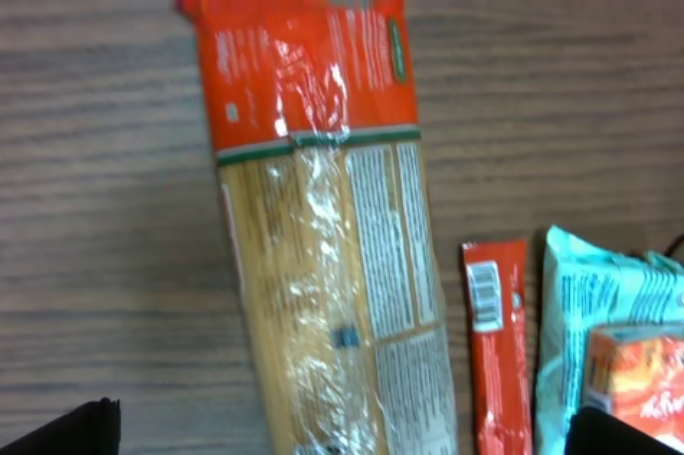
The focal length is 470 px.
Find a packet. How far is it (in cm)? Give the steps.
Location: (496, 259)
Edge pixels: (476, 381), (526, 379)
Size in the image = sqrt((526 - 476)^2 + (381 - 379)^2) = 50 px
True size ≈ 2.6 cm
Depth = focal length * true size / size in the image = 470 * 2.6 / 50 = 24.4 cm
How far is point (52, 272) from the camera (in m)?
0.185
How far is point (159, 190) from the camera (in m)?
0.192
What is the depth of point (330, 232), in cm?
17.7
